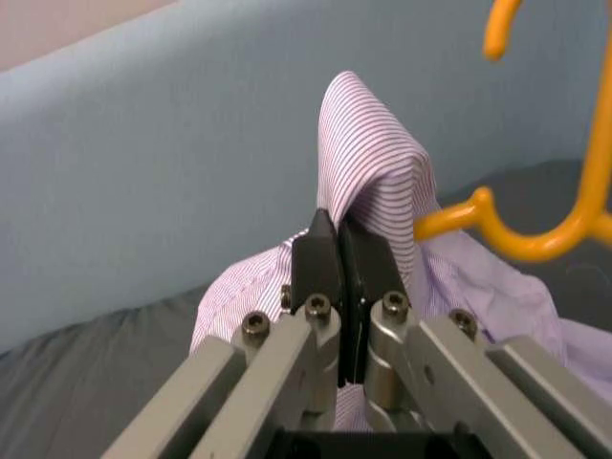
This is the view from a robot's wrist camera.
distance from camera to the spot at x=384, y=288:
4.1 in.
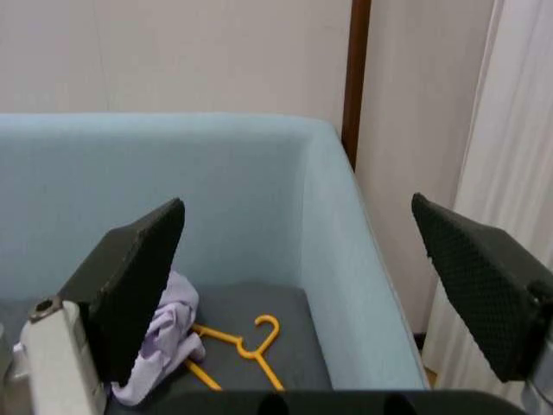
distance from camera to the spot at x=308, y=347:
24.9 in.
